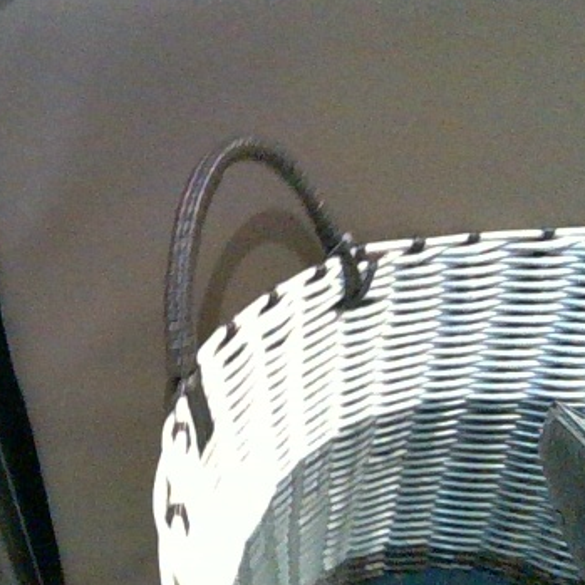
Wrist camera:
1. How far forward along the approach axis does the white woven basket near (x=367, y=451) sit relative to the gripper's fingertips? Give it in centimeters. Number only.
23.9
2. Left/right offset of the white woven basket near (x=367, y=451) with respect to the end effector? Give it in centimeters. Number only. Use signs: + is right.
+10.2
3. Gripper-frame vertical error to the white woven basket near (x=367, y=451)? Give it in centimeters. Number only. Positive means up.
-24.3
